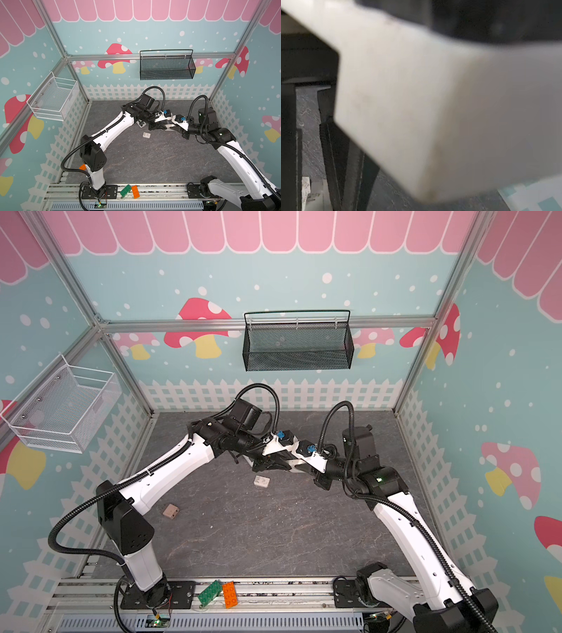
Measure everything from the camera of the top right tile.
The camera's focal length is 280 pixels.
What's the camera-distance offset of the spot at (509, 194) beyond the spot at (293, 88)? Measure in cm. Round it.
Approximately 55 centimeters.

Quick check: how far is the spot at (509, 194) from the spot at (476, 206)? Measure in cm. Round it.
Approximately 11 centimeters.

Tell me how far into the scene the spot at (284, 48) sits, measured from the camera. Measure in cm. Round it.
Approximately 9 centimeters.

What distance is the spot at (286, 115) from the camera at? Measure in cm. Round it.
Approximately 10 centimeters.

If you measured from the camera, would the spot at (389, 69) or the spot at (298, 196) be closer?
The spot at (389, 69).

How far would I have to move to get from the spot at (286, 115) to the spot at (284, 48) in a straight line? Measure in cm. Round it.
Approximately 2 centimeters.

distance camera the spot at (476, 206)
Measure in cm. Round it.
Approximately 56 centimeters.

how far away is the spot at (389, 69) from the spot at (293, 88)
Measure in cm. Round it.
Approximately 7 centimeters.

